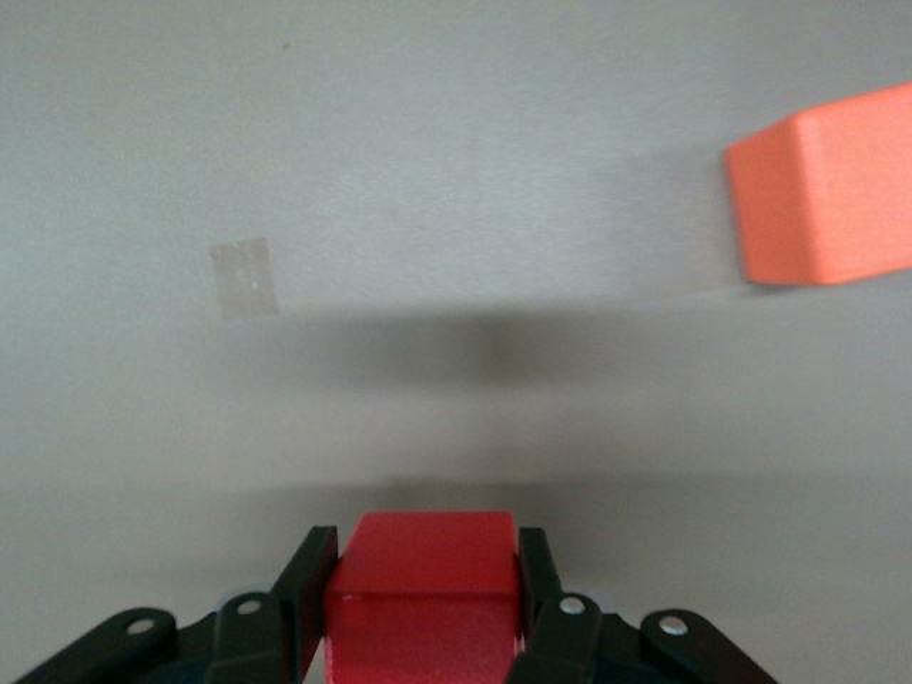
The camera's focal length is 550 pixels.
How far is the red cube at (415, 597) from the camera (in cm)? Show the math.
Physical size ≈ 4.7 cm
Edge pixels: (324, 597), (520, 597)
Apparent size = 520 − 324 = 196 px
Depth = focal length × physical size ÷ apparent size = 550 × 4.7 ÷ 196 = 13.2 cm
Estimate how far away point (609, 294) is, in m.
0.20
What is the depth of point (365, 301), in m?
0.21
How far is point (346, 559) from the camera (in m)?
0.15
